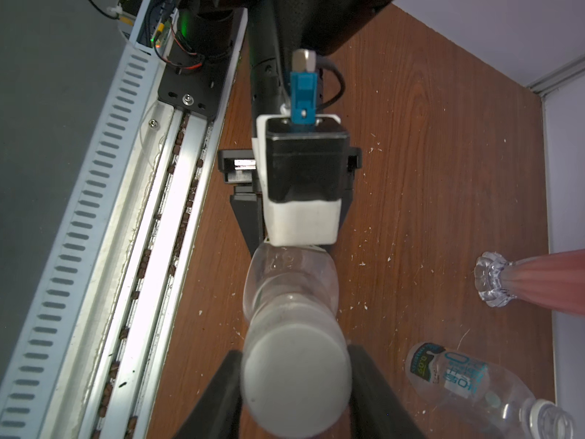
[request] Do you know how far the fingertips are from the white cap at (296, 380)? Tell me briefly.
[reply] Looks like 0.6 inches.
